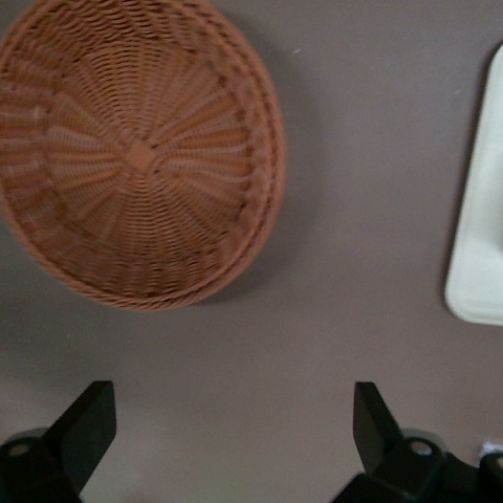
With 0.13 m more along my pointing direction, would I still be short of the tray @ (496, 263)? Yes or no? yes
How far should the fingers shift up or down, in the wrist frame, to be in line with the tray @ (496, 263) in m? 0.007 m up
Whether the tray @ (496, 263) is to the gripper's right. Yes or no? yes
